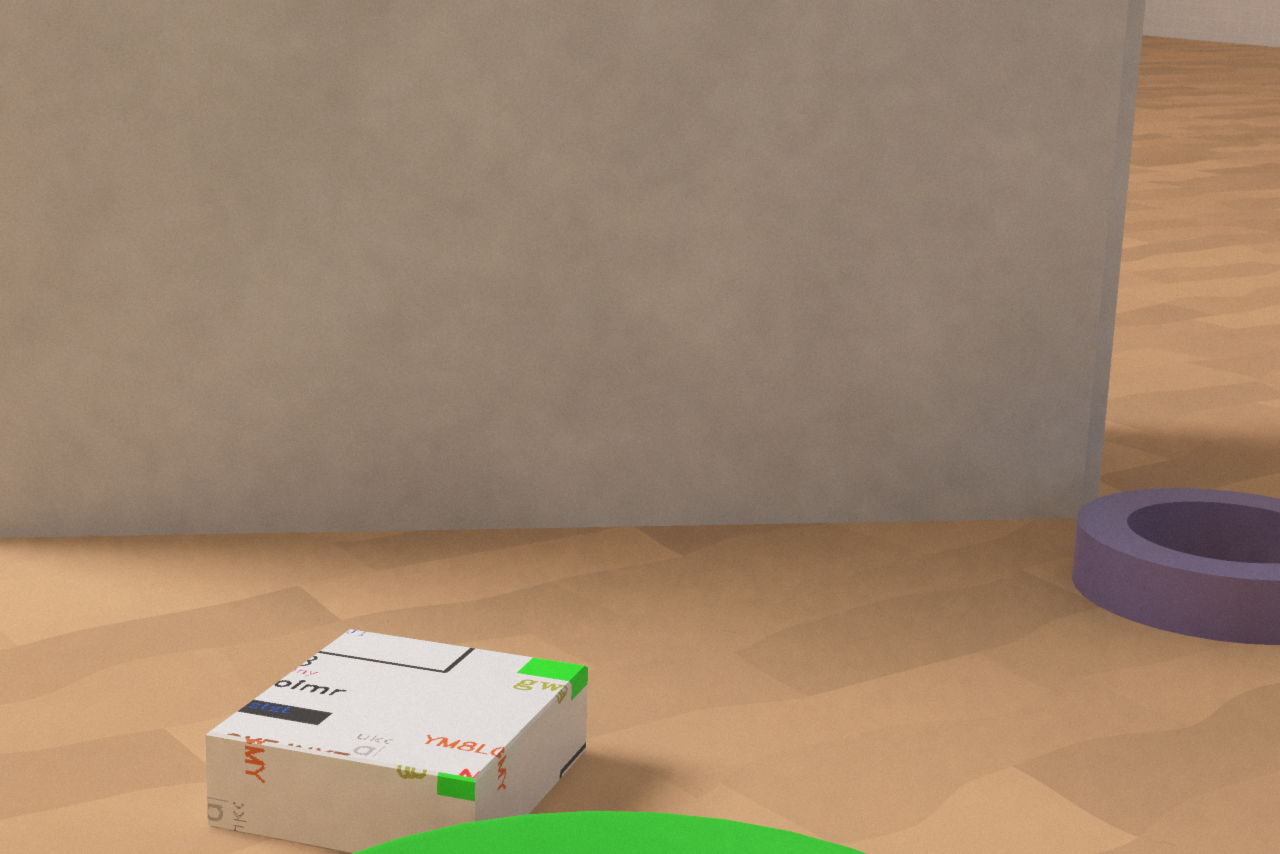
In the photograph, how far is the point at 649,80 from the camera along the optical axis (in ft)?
2.48

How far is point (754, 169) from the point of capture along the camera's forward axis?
30.38 inches

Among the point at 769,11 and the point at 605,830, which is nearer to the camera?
the point at 605,830

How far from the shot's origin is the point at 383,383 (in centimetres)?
77.0

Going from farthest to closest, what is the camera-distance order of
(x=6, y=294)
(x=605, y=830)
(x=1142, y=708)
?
(x=6, y=294), (x=1142, y=708), (x=605, y=830)

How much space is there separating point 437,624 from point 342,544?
0.316 ft

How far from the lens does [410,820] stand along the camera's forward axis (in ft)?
1.67

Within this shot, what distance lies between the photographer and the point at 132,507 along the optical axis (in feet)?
2.52

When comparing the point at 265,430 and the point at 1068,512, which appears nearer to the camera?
the point at 265,430

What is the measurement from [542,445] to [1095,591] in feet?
0.73

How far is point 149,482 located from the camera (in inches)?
30.15

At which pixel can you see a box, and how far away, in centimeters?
(395, 742), 52.1 centimeters

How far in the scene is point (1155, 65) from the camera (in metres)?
3.55

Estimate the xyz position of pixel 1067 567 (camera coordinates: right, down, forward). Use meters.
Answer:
(0.167, 0.055, 0.769)

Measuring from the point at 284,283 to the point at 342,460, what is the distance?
0.243ft

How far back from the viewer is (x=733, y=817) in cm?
54.7

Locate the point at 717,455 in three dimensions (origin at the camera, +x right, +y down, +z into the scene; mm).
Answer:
(32, 12, 800)

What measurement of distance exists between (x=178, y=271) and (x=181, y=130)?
0.175 ft
